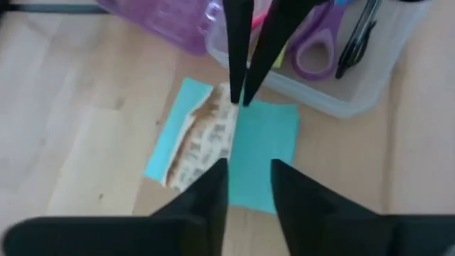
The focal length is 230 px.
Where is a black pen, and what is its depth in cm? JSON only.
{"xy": [359, 35], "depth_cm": 18.4}
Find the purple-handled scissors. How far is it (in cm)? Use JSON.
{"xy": [312, 49], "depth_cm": 19.3}
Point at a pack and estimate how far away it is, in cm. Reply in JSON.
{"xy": [238, 145], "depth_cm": 18.2}
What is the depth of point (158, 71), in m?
0.230
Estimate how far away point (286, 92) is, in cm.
18.8
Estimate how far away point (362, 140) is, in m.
0.166
